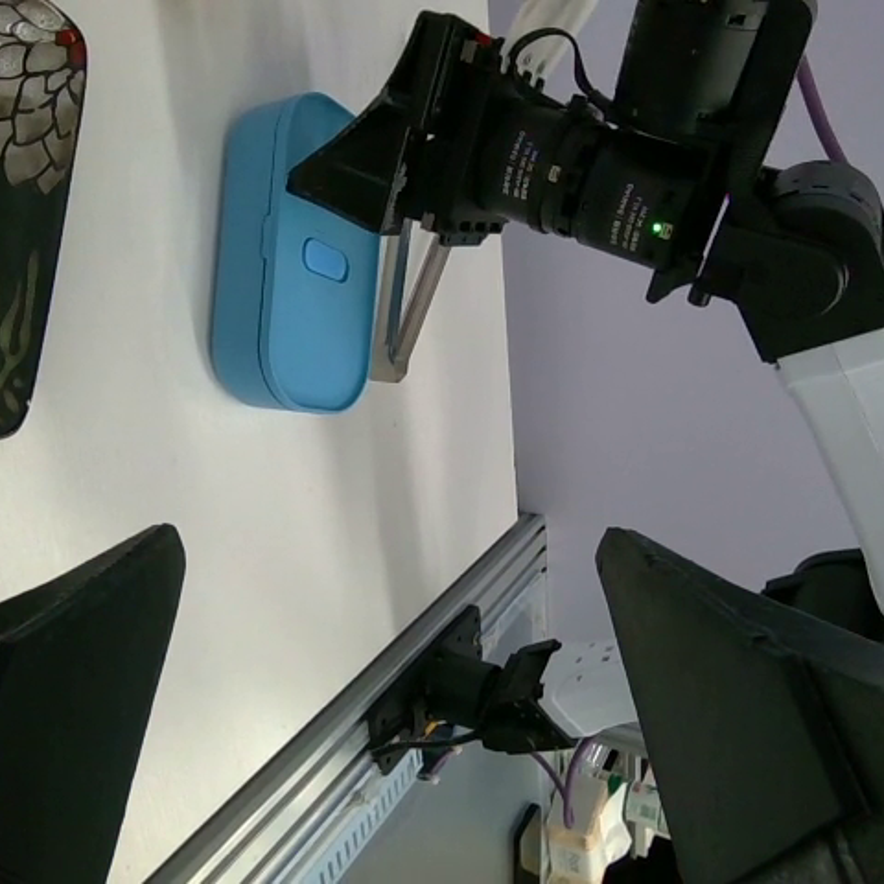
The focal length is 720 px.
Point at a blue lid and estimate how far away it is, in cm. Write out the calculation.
Position in the image: (321, 258)
Endpoints: (316, 411), (323, 96)
Span in pixels = sqrt((323 - 316)^2 + (411 - 96)^2) = 315 px
Physical span ≈ 18.7 cm
Distance = focal length * physical span / span in pixels = 720 * 18.7 / 315 = 42.7 cm
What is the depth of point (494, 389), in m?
0.777
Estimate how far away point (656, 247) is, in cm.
32.3
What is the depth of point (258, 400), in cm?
42.6
